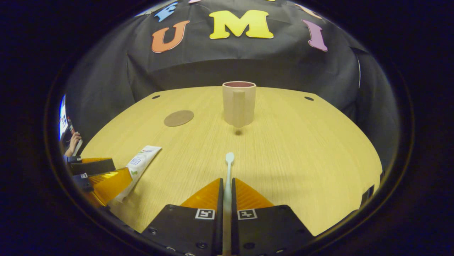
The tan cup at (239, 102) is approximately 72 millimetres in width.
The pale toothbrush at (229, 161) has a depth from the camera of 179 millimetres.
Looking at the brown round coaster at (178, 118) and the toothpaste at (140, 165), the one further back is the brown round coaster.
